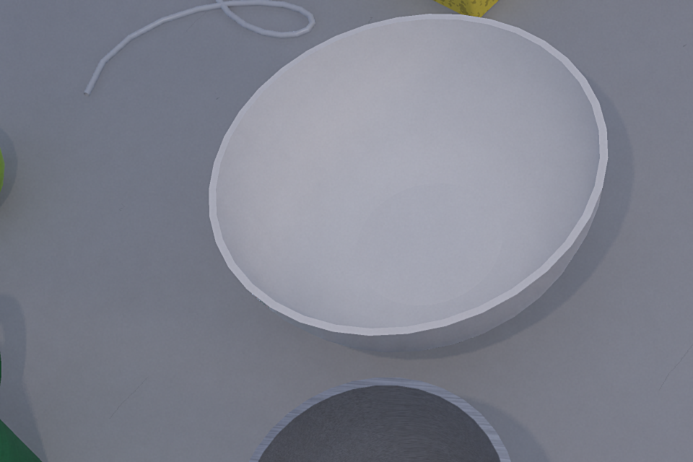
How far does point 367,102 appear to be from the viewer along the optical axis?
55.2cm

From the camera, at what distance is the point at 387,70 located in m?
0.55

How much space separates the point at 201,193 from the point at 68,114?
0.10 m

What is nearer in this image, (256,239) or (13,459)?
(13,459)

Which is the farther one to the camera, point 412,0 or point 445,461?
point 412,0

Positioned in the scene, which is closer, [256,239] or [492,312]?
[492,312]

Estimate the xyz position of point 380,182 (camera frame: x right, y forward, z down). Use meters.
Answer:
(0.015, 0.555, -0.021)

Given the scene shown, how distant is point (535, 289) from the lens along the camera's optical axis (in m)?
0.45

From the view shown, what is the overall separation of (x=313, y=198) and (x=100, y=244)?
0.353 ft

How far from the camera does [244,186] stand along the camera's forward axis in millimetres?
523

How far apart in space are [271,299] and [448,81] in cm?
14.2

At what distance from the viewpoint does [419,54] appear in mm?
542

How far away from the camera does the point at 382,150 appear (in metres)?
0.56

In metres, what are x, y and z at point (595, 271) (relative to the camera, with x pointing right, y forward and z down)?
(0.101, 0.509, 0.017)

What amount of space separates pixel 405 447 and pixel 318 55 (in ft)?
0.59

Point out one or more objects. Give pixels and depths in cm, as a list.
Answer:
- bowl [410,181]: 55.3 cm

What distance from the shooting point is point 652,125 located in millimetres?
545

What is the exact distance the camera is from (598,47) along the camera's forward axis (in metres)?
0.58
